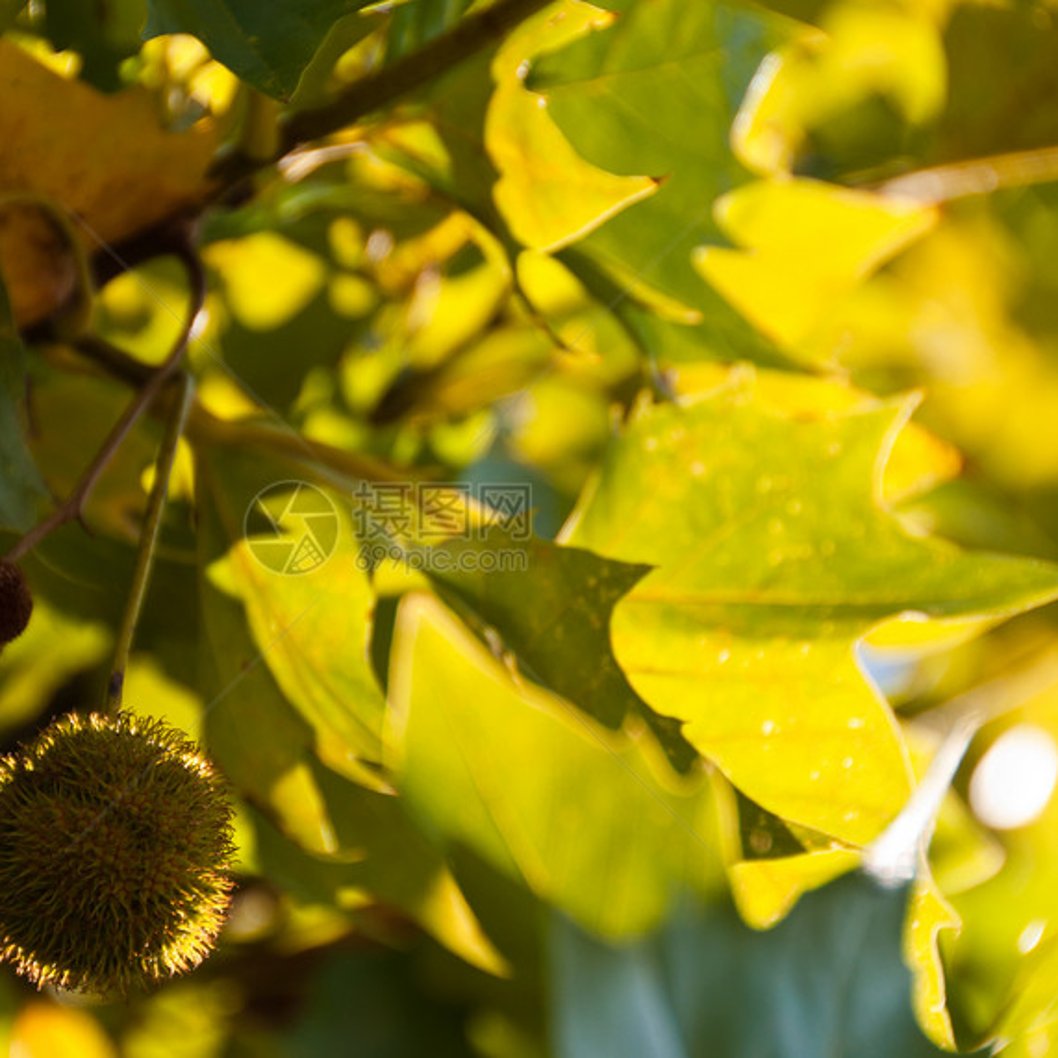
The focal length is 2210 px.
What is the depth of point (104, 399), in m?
0.259
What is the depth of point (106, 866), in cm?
23.1
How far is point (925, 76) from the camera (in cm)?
36.4
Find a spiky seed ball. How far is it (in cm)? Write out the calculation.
Position in the image: (99, 855)
Edges: (54, 981), (151, 721)
Size in pixels = sqrt((151 - 54)^2 + (981 - 721)^2) = 278 px
Physical size: about 2.9 cm
Depth = focal length * physical size / size in pixels = 2210 * 2.9 / 278 = 23.1 cm
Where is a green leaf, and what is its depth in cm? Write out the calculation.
Position in the image: (780, 593)
Edges: (669, 404), (903, 801)
Size in pixels = sqrt((903 - 669)^2 + (801 - 404)^2) = 461 px
Physical size: about 5.2 cm
Depth = focal length * physical size / size in pixels = 2210 * 5.2 / 461 = 24.9 cm
